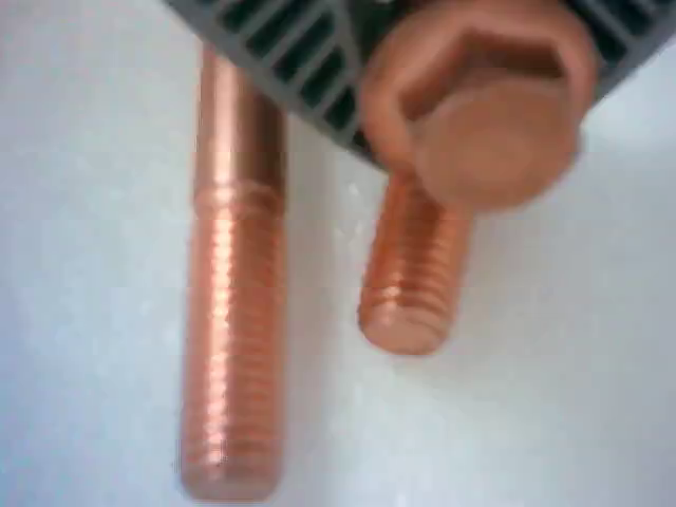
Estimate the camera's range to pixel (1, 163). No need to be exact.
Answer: Its depth is about 12 centimetres.
